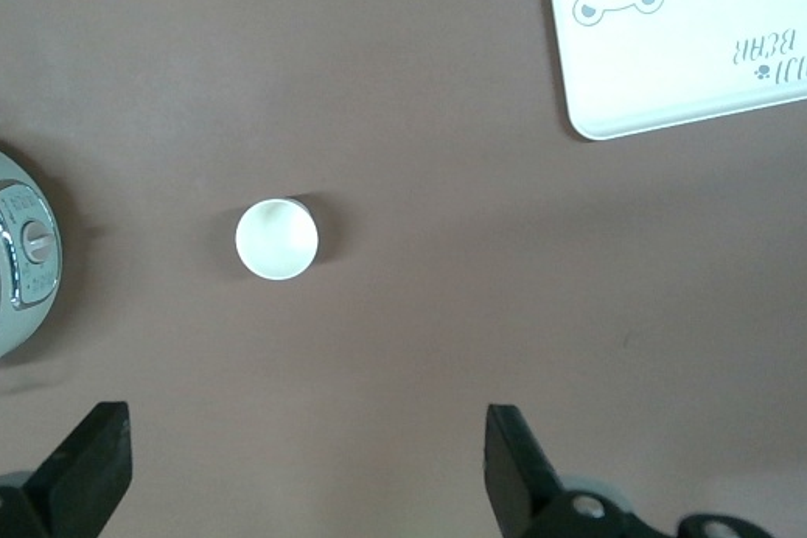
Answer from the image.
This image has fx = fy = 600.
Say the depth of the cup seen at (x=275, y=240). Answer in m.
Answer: 0.561 meters.
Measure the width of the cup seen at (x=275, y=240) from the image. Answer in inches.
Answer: 3.1 inches.
